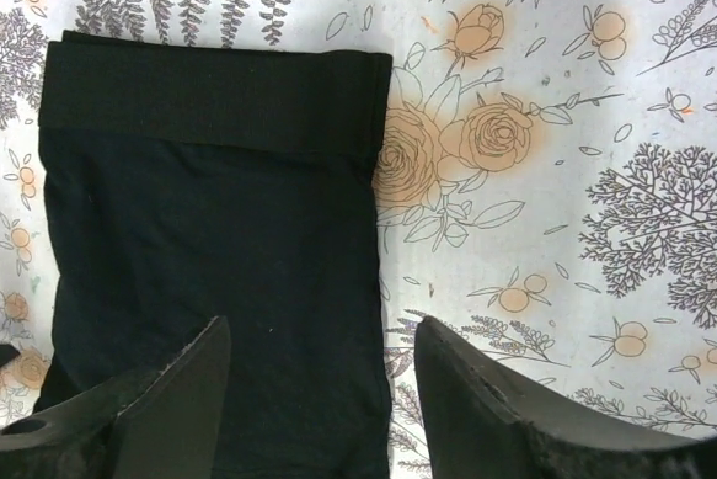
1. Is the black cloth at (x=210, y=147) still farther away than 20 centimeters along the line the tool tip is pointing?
No.
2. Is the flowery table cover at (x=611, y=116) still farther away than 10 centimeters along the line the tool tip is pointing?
No.
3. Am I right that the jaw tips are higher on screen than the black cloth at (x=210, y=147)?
No.
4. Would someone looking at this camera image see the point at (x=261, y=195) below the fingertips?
No.
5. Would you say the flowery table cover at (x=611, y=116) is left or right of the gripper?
right
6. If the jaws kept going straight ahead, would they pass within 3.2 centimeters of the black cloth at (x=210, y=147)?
No.
